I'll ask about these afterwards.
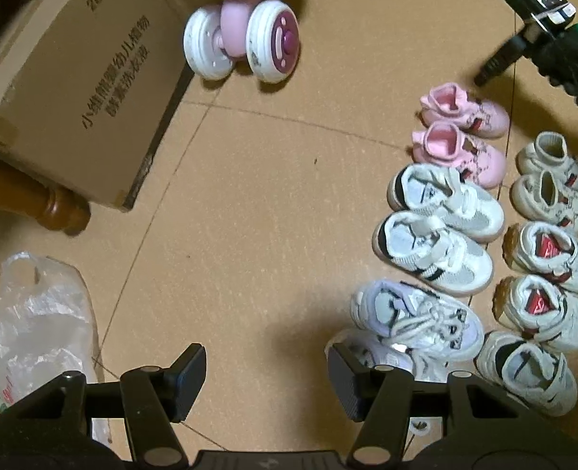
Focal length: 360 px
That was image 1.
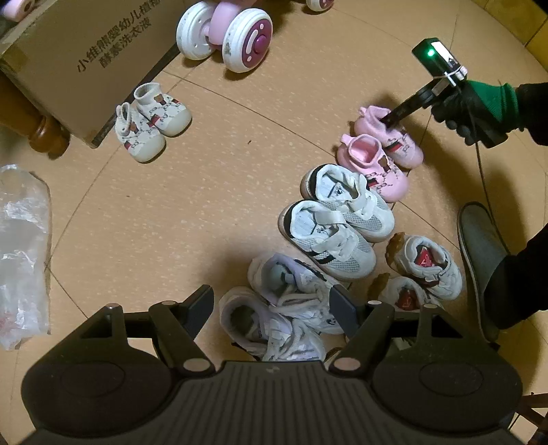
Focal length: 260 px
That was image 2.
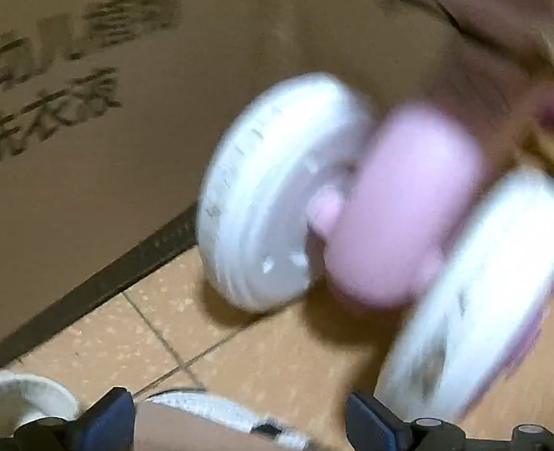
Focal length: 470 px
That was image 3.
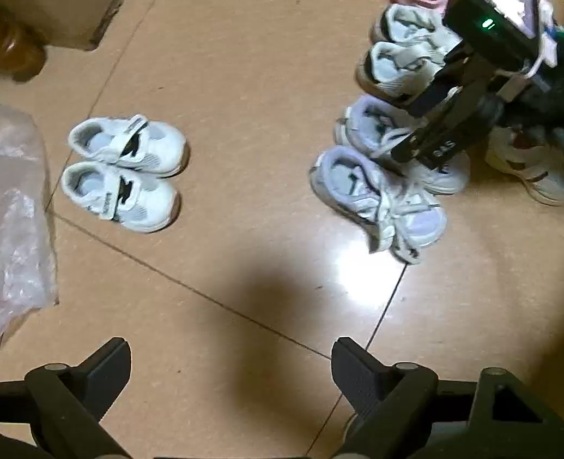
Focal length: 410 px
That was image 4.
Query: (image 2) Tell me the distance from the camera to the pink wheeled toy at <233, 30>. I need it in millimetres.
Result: 332 mm
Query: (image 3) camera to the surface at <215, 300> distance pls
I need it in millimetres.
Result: 295 mm
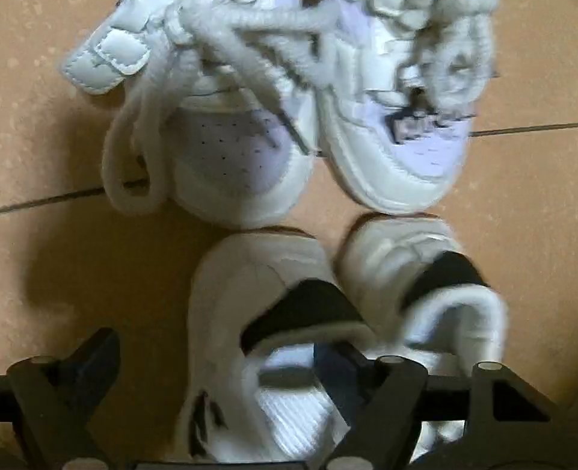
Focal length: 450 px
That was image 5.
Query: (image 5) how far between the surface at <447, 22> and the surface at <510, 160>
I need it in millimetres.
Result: 130 mm
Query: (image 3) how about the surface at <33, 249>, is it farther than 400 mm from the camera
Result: No
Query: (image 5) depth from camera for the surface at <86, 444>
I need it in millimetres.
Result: 62 mm
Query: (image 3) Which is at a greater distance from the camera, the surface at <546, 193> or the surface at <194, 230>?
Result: The surface at <194, 230>
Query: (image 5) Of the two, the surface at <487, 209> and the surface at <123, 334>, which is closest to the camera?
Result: The surface at <123, 334>
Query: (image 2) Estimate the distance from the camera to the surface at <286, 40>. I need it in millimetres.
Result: 481 mm
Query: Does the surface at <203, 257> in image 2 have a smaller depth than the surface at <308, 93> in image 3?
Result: No
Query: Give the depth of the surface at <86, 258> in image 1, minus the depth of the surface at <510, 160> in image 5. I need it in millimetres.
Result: 337 mm
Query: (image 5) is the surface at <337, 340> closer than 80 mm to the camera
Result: No
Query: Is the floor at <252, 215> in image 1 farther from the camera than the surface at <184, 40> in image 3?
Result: Yes
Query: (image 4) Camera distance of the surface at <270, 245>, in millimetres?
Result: 494 mm
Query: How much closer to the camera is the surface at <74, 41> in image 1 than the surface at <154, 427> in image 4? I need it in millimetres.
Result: 117 mm
